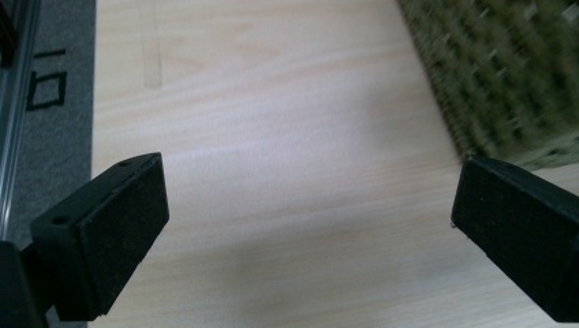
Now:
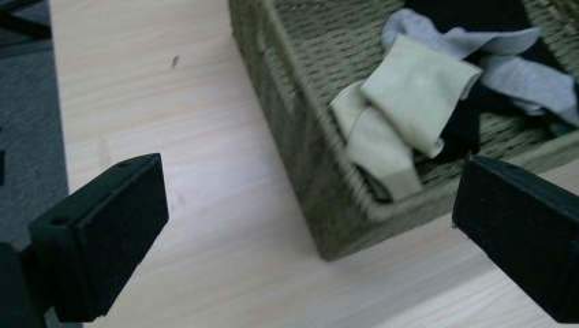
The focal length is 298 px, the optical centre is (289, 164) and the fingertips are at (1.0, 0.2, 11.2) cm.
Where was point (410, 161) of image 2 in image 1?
out of view
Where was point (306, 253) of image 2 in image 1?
[442, 162]
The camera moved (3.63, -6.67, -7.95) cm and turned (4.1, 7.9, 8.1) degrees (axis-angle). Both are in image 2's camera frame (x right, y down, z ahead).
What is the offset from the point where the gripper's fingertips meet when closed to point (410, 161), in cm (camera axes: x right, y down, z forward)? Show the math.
Match in image 1: out of view, so can't triangulate
Depth by eye ~ 24.0 cm
Right of the camera = (x - centre x) * depth / focal length = (410 - 289) * 24.0 / 298 = 9.7 cm
Down from the camera = (y - centre y) * depth / focal length = (161 - 164) * 24.0 / 298 = -0.2 cm
Offset = (right, down, depth) - fingertips = (9.7, -0.2, 24.0) - (1.0, 0.2, 11.2) = (8.7, -0.4, 12.8) cm
If I closed now, would that point be between the fingertips? no
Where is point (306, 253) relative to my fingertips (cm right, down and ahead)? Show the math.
Match in image 1: (442, 162)
Lens distortion: small
Without the rotation = (442, 162) rotated by (-4.1, -7.9, -8.1) degrees = (393, 165)
Parallax in y = 165 - 253 = -88 px
Pixels from centre = 165 - 164 = 1 px
Depth = (focal length * move down - pixels from centre * move ahead) / parallax = (298 * (-6.67) - 1 * (-7.95)) / (-88) = (-1987.66 - (-7.95)) / (-88) = -1979.71 / (-88) = 22.5 cm
Right of the camera = (x - centre x) * depth / focal length = (306 - 289) * 22.5 / 298 = 1.3 cm
Down from the camera = (y - centre y) * depth / focal length = (253 - 164) * 22.5 / 298 = 6.7 cm
Offset = (right, down, depth) - fingertips = (1.3, 6.7, 22.5) - (1.0, 0.2, 11.2) = (0.3, 6.5, 11.3) cm
If I closed now, would that point be between the fingertips? no
